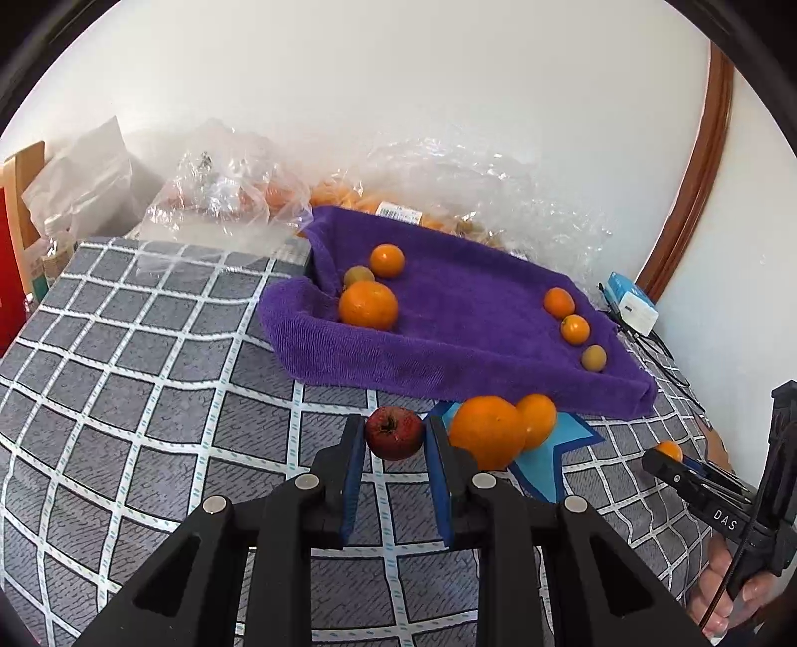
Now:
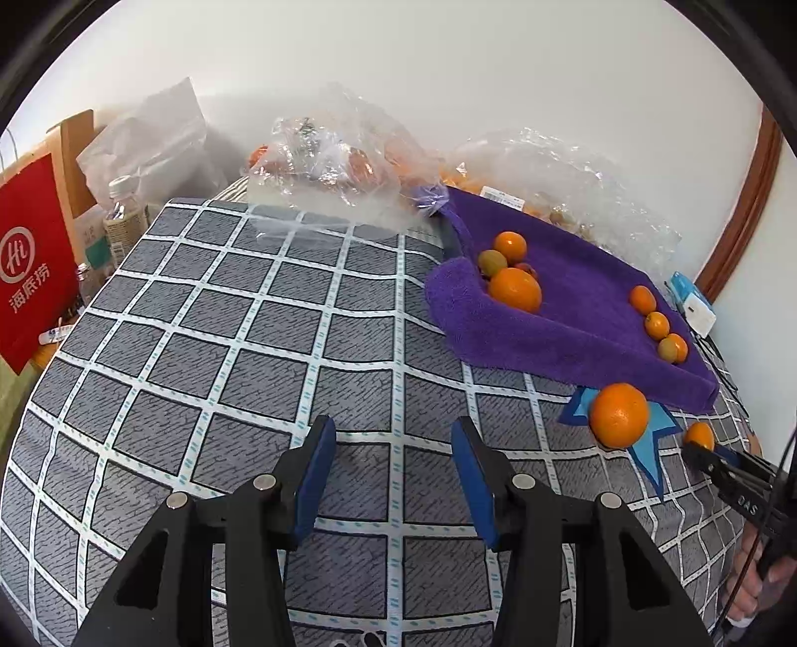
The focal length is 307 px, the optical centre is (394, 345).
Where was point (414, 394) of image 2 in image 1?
[231, 411]
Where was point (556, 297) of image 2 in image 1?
[442, 309]
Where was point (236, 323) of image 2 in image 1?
[111, 351]
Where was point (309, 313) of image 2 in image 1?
[166, 340]
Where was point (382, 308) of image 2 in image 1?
[226, 331]
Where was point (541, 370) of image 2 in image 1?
[386, 386]
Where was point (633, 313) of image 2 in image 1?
[546, 318]
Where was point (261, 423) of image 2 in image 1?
[113, 433]
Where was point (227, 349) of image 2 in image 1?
[101, 372]
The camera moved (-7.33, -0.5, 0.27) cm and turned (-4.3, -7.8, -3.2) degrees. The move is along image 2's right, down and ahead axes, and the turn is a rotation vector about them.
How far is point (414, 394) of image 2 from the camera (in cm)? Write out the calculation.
Same point in image 1: (231, 411)
Lens distortion: too large to triangulate
Estimated depth: about 14.6 cm
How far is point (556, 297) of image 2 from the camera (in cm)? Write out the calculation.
Same point in image 1: (442, 309)
Lens distortion: too large to triangulate
Estimated depth: about 24.9 cm
